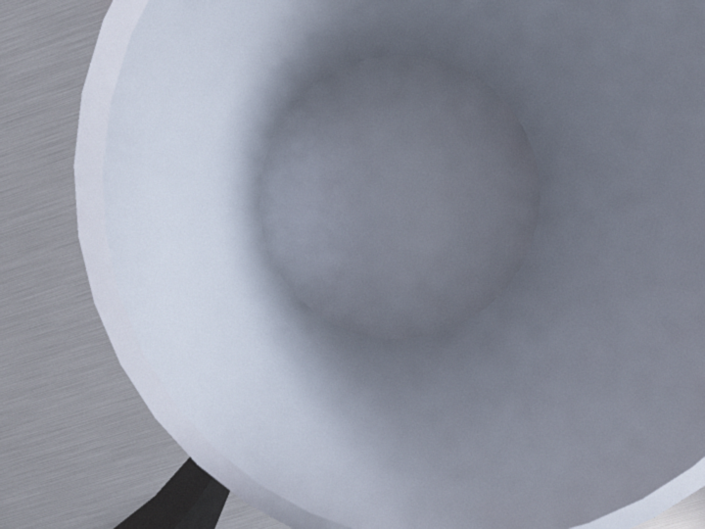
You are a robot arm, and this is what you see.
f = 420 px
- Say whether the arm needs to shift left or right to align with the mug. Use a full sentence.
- The mug is positioned to the gripper's right.
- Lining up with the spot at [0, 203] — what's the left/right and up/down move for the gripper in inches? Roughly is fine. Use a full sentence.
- To aim the arm at the spot at [0, 203], jog it 4 inches left and 3 inches up.
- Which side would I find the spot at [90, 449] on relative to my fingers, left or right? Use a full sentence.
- To bring the tool in line with the spot at [90, 449], nudge it left.
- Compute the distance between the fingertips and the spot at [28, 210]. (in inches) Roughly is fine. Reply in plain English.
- Straight-line range from the fingertips to the spot at [28, 210]: 5 inches.
